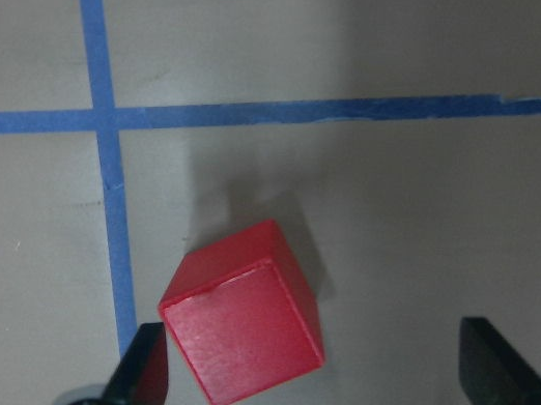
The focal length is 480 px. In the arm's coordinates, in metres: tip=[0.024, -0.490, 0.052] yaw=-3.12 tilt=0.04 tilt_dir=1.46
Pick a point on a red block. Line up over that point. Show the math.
Red block: pixel (238, 309)
Going straight down, the gripper lands at: (305, 296)
Offset right in the image ≈ -0.025 m
Offset up in the image ≈ 0.000 m
Image right, in the arm's axes = (cos(yaw), sin(yaw)) = (cos(-3.12), sin(-3.12)) = (-1.000, -0.022)
Image up, in the arm's axes = (-sin(yaw), cos(yaw)) = (0.022, -1.000)
Move = offset right · image right + offset up · image up = -0.025 · (-1.000, -0.022) + 0.000 · (0.022, -1.000) = (0.025, 0.001) m
Target = tip + move = (0.024, -0.490) + (0.025, 0.001) = (0.049, -0.489) m
Length of the move = √(0.025² + 0.001²) = 0.025 m
Lined up before moving (within 0.02 m)? 0.025 ≥ 0.02, so no
